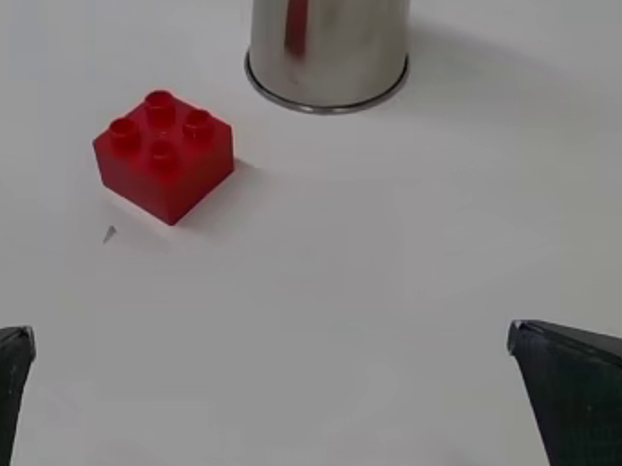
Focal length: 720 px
The distance from the camera to point (610,347) is 9.0 centimeters.
The 3D distance between point (333,91) and point (400,62) comes to 2.8 centimeters.
Seen from the camera, point (311,130) lies at a depth of 24.4 centimeters.
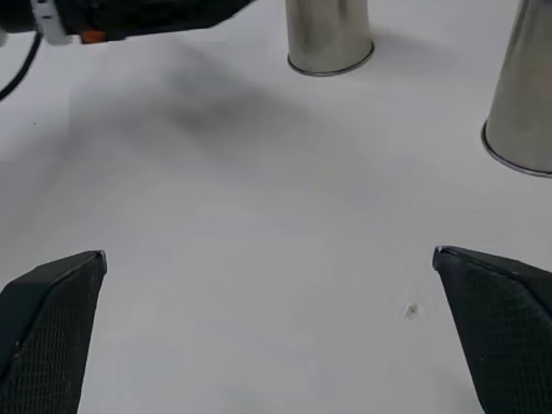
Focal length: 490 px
The distance from the camera to point (120,31) is 24.9 centimeters.
The 3D distance between point (40,389) and point (150,120) comes to 27.7 centimeters.
Seen from the camera, point (538,55) lies at a depth of 21.3 centimeters.
